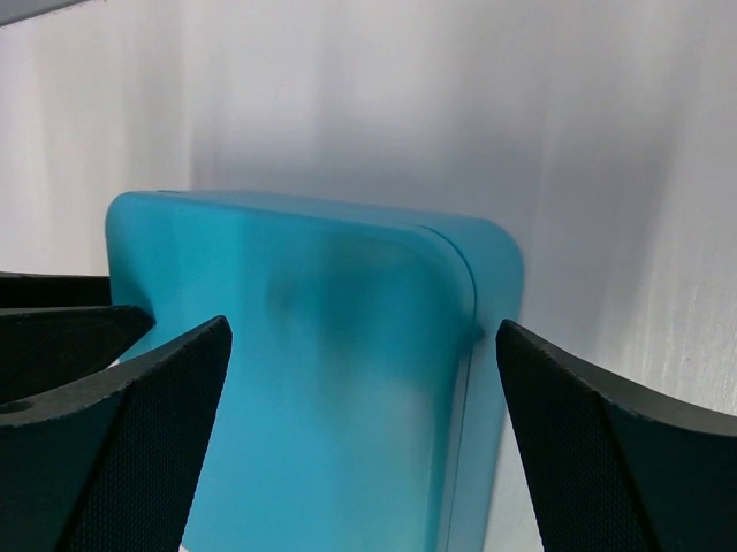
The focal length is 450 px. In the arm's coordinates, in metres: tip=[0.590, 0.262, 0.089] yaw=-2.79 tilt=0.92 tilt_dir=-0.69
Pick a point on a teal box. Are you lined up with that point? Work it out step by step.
Teal box: pixel (354, 443)
Where the gripper would land, going straight down: (361, 330)
Gap right in the image ≈ -0.001 m
Gap up in the image ≈ -0.039 m
Image right, in the arm's axes = (cos(yaw), sin(yaw)) = (cos(-2.79), sin(-2.79)) = (-0.939, -0.344)
Image up, in the arm's axes = (-sin(yaw), cos(yaw)) = (0.344, -0.939)
Move = gap right × image right + gap up × image up = -0.001 × (-0.939, -0.344) + (-0.039) × (0.344, -0.939) = (-0.012, 0.037) m
New position = tip + move = (0.590, 0.262) + (-0.012, 0.037) = (0.578, 0.299) m
Distance to move = √((-0.012)² + 0.037²) = 0.039 m
Lined up (within 0.02 m)? 0.039 ≥ 0.02, so no
